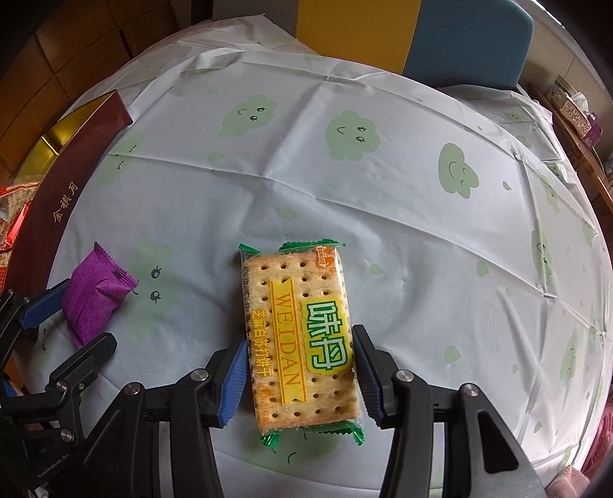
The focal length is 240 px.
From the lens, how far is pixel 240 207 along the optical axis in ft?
0.470

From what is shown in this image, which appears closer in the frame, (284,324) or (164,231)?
(284,324)

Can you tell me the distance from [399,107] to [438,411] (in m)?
0.250

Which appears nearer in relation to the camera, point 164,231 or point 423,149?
point 164,231

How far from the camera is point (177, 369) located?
111 millimetres

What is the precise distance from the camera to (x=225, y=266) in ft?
0.429

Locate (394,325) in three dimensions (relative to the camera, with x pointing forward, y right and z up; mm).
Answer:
(122, 52, -32)

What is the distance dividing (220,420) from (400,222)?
0.145 metres

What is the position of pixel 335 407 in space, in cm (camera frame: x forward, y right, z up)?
(9.2, 1.6, -6.3)

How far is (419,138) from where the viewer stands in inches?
6.72

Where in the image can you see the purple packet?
[96, 295]

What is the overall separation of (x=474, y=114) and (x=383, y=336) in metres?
0.306

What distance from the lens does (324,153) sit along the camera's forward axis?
160 millimetres

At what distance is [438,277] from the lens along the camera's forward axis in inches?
5.16

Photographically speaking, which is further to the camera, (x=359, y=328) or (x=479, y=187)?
(x=479, y=187)

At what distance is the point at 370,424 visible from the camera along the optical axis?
0.339ft

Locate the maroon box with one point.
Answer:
(58, 184)

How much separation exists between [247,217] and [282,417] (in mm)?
113

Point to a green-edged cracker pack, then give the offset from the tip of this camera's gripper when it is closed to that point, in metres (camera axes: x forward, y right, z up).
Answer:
(299, 337), offset (-0.027, -0.002, 0.005)

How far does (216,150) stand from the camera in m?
0.160
